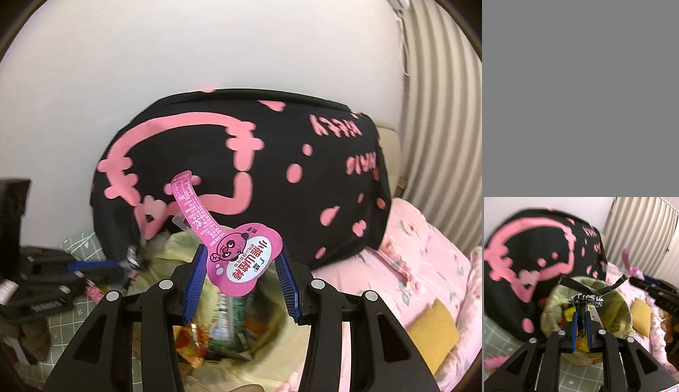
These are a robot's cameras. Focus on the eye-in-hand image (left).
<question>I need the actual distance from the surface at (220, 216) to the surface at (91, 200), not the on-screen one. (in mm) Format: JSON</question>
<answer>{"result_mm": 262}</answer>
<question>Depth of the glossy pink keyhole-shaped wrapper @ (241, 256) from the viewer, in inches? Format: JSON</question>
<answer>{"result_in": 4.5}</answer>
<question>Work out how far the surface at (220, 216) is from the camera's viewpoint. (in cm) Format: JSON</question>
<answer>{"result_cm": 31.7}</answer>
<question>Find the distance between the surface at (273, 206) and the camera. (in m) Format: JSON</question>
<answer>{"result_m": 0.368}</answer>
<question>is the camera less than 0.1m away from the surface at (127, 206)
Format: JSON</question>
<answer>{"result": false}</answer>
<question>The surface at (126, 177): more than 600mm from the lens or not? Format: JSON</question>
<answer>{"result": false}</answer>
